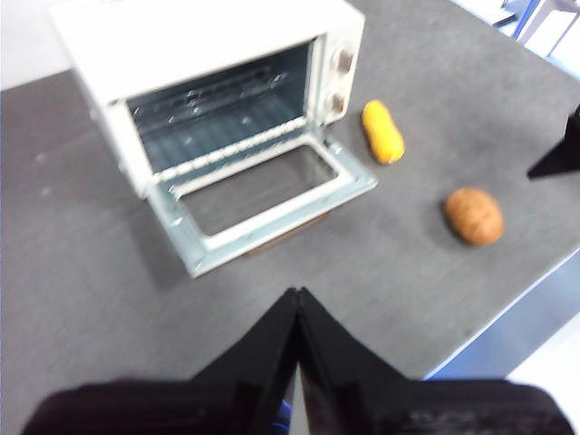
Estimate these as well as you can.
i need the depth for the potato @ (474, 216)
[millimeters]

580 mm.

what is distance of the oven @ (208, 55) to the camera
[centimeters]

48.2 cm.

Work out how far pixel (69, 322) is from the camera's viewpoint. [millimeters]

503 mm.

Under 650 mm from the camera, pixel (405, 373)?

Yes.

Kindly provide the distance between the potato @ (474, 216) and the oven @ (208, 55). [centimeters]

41.0 cm.

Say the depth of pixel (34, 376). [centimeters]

46.5 cm.

